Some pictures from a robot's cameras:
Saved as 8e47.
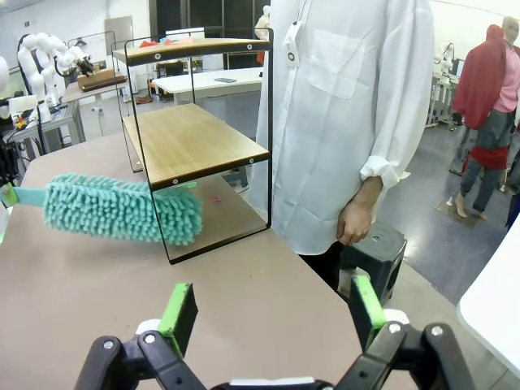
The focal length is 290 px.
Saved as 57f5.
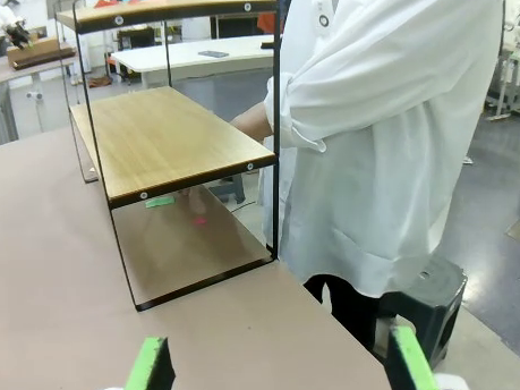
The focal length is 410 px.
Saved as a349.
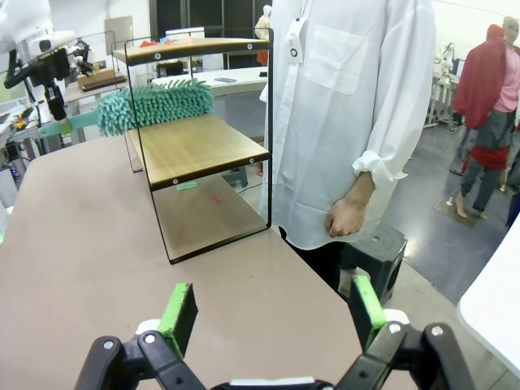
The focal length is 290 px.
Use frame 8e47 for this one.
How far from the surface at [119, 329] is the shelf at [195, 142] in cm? 35.0
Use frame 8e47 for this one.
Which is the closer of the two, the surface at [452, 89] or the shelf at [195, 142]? shelf at [195, 142]
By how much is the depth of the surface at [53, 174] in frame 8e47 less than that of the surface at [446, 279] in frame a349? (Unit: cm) 65.6
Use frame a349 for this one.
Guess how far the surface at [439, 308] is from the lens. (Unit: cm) 127.5
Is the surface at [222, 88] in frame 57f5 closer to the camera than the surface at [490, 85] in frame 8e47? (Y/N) N.
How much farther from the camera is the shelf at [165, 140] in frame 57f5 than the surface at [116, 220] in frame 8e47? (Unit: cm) 9.6
